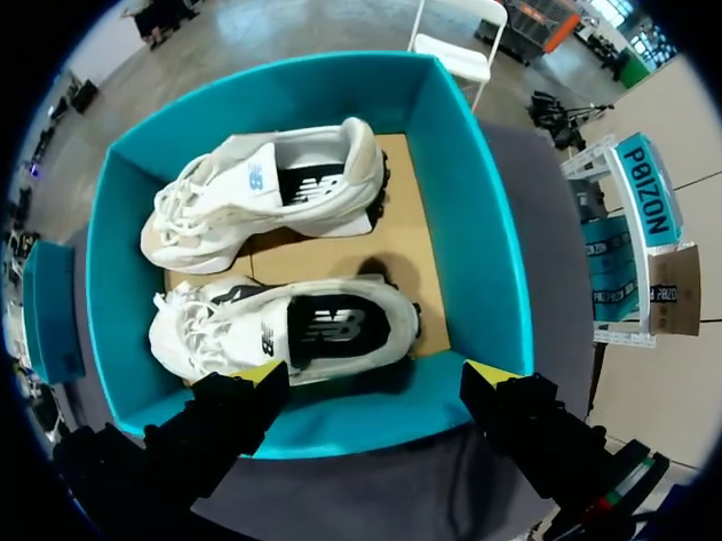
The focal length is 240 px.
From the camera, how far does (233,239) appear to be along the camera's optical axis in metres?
0.19

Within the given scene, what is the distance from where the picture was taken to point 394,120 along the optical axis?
25.2 cm

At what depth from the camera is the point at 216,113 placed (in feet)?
0.57

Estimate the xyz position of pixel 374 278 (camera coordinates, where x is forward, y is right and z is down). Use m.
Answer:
(0.259, 0.015, 0.009)

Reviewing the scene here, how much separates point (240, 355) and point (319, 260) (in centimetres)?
13.8

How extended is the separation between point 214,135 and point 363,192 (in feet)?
0.63

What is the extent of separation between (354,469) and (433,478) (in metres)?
0.12

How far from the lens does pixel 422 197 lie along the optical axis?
10.66 inches

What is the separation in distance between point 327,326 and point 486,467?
0.34 meters

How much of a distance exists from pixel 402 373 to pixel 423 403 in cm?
6.9

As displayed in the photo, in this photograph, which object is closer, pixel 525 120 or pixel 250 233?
pixel 250 233

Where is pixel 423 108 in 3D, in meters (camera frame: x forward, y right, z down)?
(0.205, 0.063, -0.171)

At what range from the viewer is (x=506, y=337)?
0.487 feet

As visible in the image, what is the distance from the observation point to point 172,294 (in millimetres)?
179

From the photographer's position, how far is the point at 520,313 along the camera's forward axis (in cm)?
13.1

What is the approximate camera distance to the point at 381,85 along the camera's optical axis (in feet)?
0.62

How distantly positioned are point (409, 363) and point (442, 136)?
233 mm

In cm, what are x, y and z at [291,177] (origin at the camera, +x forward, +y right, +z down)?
(22.9, -7.3, -9.5)

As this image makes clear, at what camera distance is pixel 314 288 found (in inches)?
6.75

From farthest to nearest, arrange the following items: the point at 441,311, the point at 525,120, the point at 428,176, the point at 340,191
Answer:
the point at 525,120, the point at 441,311, the point at 428,176, the point at 340,191

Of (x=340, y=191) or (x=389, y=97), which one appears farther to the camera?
(x=389, y=97)

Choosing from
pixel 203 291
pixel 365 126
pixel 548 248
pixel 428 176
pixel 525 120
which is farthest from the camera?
pixel 525 120

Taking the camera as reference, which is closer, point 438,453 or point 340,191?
point 340,191
